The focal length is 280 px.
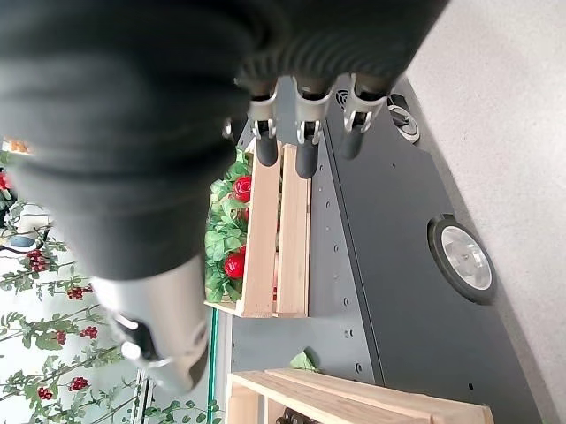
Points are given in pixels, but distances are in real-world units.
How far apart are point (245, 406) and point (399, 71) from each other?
51.1 centimetres

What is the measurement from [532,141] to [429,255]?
0.493 metres

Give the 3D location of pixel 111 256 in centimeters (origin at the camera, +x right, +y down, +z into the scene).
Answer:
(-3.5, 0.7, 6.3)

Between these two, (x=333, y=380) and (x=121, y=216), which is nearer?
(x=121, y=216)

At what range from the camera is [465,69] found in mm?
901

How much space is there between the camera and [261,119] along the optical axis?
0.502ft

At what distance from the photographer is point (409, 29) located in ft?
0.224

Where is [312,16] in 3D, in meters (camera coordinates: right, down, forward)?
(0.009, -0.046, 0.062)

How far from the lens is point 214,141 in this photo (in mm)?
63

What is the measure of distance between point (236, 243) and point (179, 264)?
0.524m

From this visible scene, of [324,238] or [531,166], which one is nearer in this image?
[324,238]

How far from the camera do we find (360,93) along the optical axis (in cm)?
12.0

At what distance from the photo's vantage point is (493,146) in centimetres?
79.3

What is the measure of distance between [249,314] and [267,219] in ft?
0.556

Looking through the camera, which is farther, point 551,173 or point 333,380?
point 551,173

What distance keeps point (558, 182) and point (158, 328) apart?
3.050 ft

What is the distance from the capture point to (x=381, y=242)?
483mm

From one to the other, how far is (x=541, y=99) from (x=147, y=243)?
3.363 feet

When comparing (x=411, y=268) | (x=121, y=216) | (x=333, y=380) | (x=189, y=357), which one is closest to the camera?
(x=121, y=216)

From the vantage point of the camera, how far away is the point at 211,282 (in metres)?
0.614

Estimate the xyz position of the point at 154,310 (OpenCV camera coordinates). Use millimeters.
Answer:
(-30, 22, 72)

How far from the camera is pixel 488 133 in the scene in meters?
0.811

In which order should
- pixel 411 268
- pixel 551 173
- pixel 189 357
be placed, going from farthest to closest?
pixel 551 173
pixel 411 268
pixel 189 357
